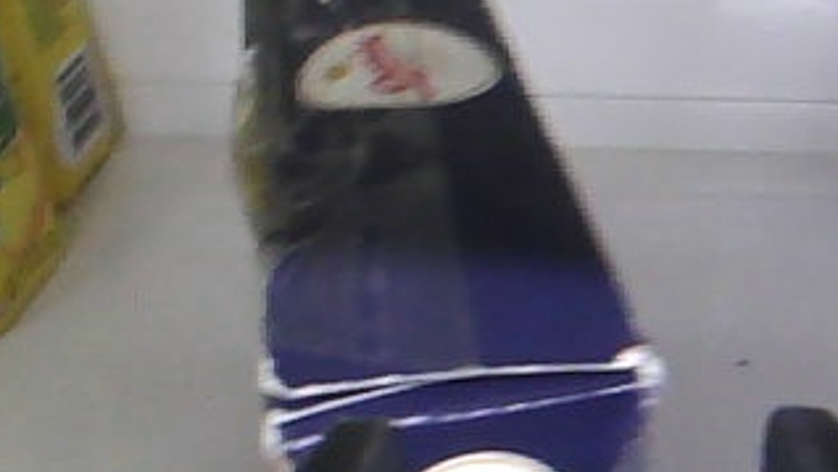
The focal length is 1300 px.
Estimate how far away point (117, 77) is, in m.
0.43
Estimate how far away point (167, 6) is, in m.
0.42
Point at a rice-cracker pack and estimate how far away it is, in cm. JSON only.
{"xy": [444, 304], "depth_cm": 14.6}
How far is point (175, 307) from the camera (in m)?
0.35
